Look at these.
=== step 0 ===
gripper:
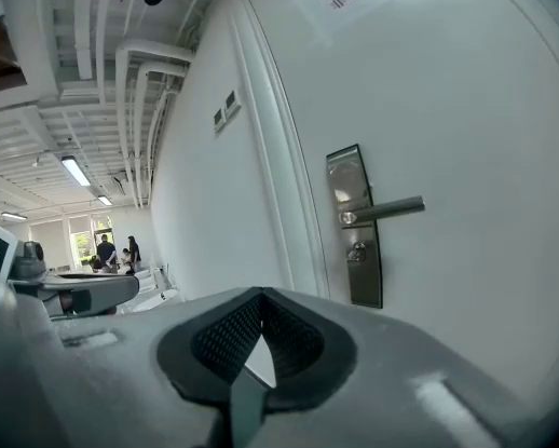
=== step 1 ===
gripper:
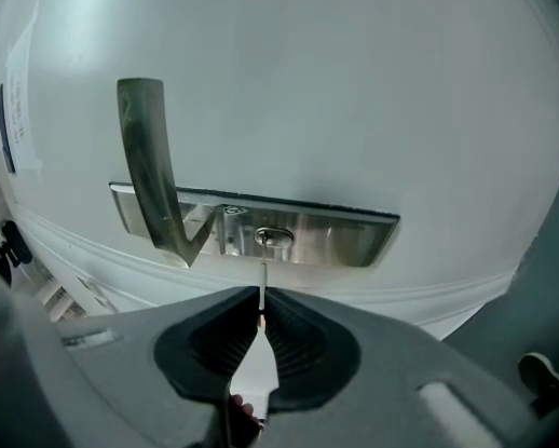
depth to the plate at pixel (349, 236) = 0.152m
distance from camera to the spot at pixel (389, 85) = 0.085m
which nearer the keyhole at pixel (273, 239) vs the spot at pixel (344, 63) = the spot at pixel (344, 63)
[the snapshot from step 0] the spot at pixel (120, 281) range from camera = 0.123m
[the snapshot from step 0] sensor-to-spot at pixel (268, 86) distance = 0.360m
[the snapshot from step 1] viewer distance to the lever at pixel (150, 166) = 0.068m
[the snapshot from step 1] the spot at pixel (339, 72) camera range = 0.083m
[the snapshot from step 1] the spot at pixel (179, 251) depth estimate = 0.105m
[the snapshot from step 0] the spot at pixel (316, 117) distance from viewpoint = 0.310m
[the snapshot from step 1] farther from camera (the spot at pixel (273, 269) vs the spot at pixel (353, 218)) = the spot at pixel (273, 269)
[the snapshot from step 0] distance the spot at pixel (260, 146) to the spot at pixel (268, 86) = 0.176m
